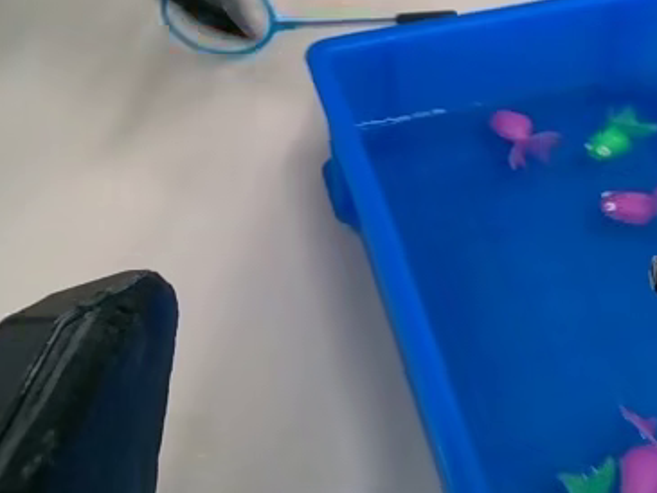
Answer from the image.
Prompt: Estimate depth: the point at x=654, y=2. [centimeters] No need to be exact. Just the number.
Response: 33

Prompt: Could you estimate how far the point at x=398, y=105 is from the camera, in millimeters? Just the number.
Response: 353

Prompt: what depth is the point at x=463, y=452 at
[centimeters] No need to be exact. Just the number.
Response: 20

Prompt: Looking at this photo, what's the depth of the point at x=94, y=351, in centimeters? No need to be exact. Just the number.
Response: 7

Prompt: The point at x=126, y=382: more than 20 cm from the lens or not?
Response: No.

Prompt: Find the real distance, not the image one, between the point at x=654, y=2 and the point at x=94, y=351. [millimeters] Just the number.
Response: 342

